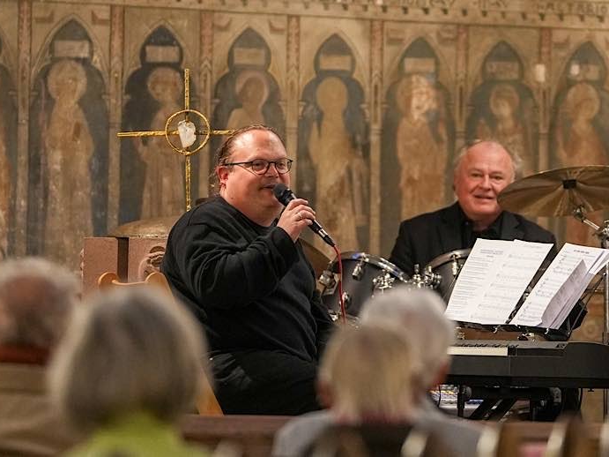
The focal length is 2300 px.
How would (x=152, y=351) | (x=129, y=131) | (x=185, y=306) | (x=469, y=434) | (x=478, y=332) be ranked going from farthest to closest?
(x=129, y=131) > (x=478, y=332) > (x=185, y=306) > (x=469, y=434) > (x=152, y=351)

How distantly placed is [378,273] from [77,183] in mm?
4925

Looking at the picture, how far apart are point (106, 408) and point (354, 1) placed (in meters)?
14.9

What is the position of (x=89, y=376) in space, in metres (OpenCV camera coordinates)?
(-0.33, 0.23, 3.56)

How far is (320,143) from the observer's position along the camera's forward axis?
18084 mm

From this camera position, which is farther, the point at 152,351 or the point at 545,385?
the point at 545,385

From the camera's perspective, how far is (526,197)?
13813 millimetres

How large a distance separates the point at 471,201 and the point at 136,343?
36.1 ft

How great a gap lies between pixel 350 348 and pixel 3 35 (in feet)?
46.7

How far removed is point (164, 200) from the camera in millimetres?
17771

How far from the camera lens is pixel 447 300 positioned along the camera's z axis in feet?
42.4

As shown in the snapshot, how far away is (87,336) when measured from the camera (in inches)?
141

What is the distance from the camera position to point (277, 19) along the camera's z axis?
18204mm

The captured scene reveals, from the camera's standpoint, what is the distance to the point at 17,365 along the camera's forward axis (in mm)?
4520

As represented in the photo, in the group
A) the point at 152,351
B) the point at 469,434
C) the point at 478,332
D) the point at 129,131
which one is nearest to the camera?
the point at 152,351

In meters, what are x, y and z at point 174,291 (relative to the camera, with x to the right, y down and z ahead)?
(-0.54, 0.26, 9.57)

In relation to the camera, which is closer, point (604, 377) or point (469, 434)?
point (469, 434)

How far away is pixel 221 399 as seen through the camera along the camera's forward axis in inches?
363

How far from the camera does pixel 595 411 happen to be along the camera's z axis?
59.4ft

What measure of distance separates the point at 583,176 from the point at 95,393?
1035 cm

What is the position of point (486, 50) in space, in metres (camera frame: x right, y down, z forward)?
(1.46, -1.43, 18.49)

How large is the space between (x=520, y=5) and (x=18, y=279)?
14.5 metres

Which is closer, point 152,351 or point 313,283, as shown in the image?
point 152,351
